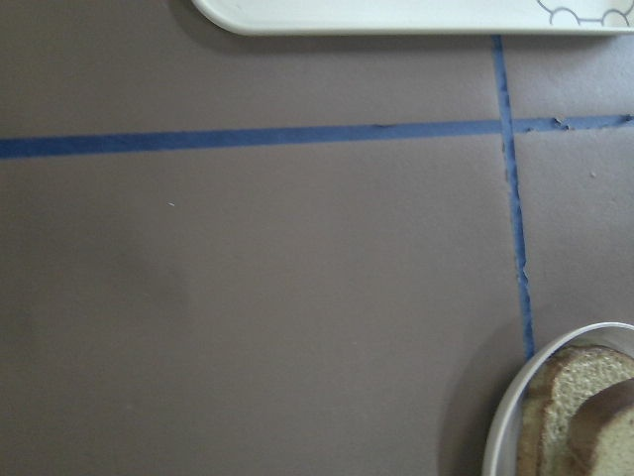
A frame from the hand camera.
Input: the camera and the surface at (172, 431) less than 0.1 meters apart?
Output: no
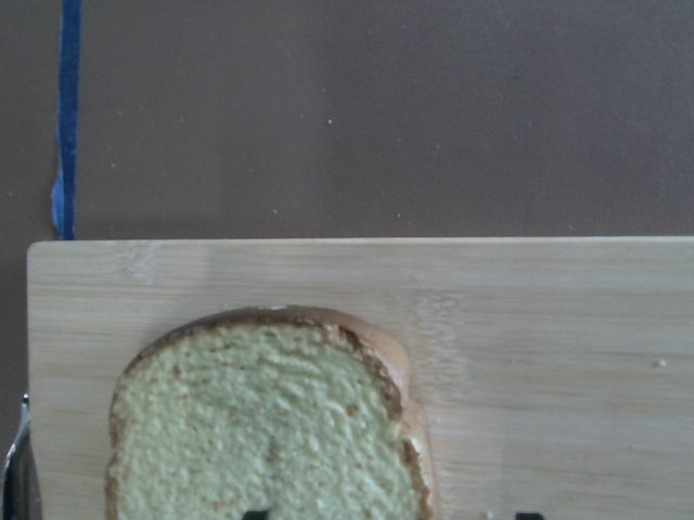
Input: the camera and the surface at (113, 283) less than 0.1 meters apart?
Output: no
